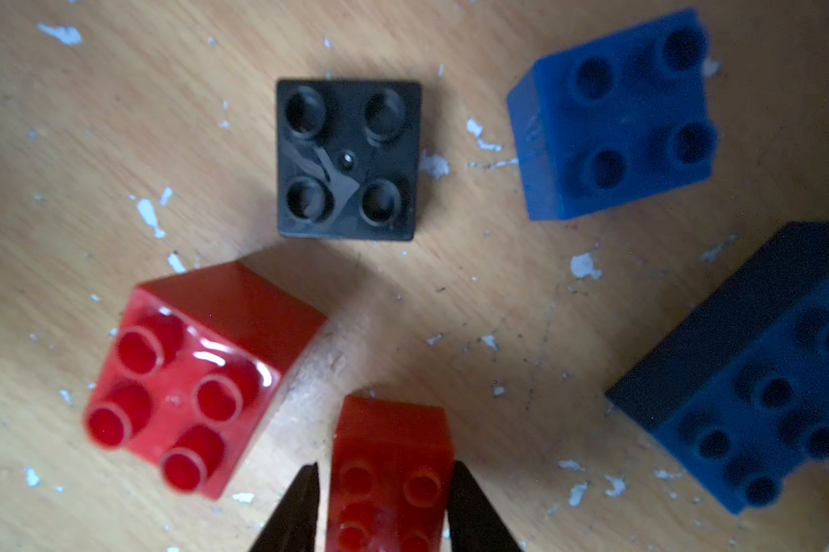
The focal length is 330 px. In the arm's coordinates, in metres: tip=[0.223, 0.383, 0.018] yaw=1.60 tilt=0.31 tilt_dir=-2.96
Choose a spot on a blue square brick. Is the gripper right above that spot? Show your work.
Blue square brick: at (611, 113)
Going straight down, the gripper lands at: (375, 482)
Gap right in the image ≈ 0.048 m
Gap up in the image ≈ 0.089 m
Image right, in the arm's axes = (cos(yaw), sin(yaw)) = (cos(1.60), sin(1.60)) = (-0.029, 1.000)
Image up, in the arm's axes = (-sin(yaw), cos(yaw)) = (-1.000, -0.029)
Move = gap right * image right + gap up * image up = 0.048 * (-0.029, 1.000) + 0.089 * (-1.000, -0.029) = (-0.090, 0.045) m
New position = tip + move = (0.223, 0.383) + (-0.090, 0.045) = (0.133, 0.428) m
Distance to move = sqrt((-0.090)^2 + 0.045^2) = 0.101 m
Lined up (within 0.02 m)? 0.101 >= 0.02, so no
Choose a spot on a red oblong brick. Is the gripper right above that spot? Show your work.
Red oblong brick: at (388, 445)
Going straight down, the gripper lands at: (375, 482)
Gap right in the image ≈ 0.004 m
Gap up in the image ≈ 0.018 m
Image right, in the arm's axes = (cos(yaw), sin(yaw)) = (cos(1.60), sin(1.60)) = (-0.029, 1.000)
Image up, in the arm's axes = (-sin(yaw), cos(yaw)) = (-1.000, -0.029)
Move = gap right * image right + gap up * image up = 0.004 * (-0.029, 1.000) + 0.018 * (-1.000, -0.029) = (-0.018, 0.003) m
New position = tip + move = (0.223, 0.383) + (-0.018, 0.003) = (0.205, 0.386) m
Distance to move = sqrt((-0.018)^2 + 0.003^2) = 0.018 m
Lined up (within 0.02 m)? 0.018 < 0.02, so yes
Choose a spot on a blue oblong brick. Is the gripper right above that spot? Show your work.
Blue oblong brick: at (755, 400)
Going straight down, the gripper lands at: (375, 482)
Gap right in the image ≈ 0.084 m
Gap up in the image ≈ 0.032 m
Image right, in the arm's axes = (cos(yaw), sin(yaw)) = (cos(1.60), sin(1.60)) = (-0.029, 1.000)
Image up, in the arm's axes = (-sin(yaw), cos(yaw)) = (-1.000, -0.029)
Move = gap right * image right + gap up * image up = 0.084 * (-0.029, 1.000) + 0.032 * (-1.000, -0.029) = (-0.034, 0.083) m
New position = tip + move = (0.223, 0.383) + (-0.034, 0.083) = (0.189, 0.466) m
Distance to move = sqrt((-0.034)^2 + 0.083^2) = 0.090 m
Lined up (within 0.02 m)? 0.090 >= 0.02, so no
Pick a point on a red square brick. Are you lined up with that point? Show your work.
Red square brick: at (196, 389)
Going straight down, the gripper lands at: (375, 482)
Gap right in the image ≈ -0.030 m
Gap up in the image ≈ 0.040 m
Image right, in the arm's axes = (cos(yaw), sin(yaw)) = (cos(1.60), sin(1.60)) = (-0.029, 1.000)
Image up, in the arm's axes = (-sin(yaw), cos(yaw)) = (-1.000, -0.029)
Move = gap right * image right + gap up * image up = -0.030 * (-0.029, 1.000) + 0.040 * (-1.000, -0.029) = (-0.039, -0.031) m
New position = tip + move = (0.223, 0.383) + (-0.039, -0.031) = (0.184, 0.352) m
Distance to move = sqrt((-0.039)^2 + (-0.031)^2) = 0.050 m
Lined up (within 0.02 m)? 0.050 >= 0.02, so no
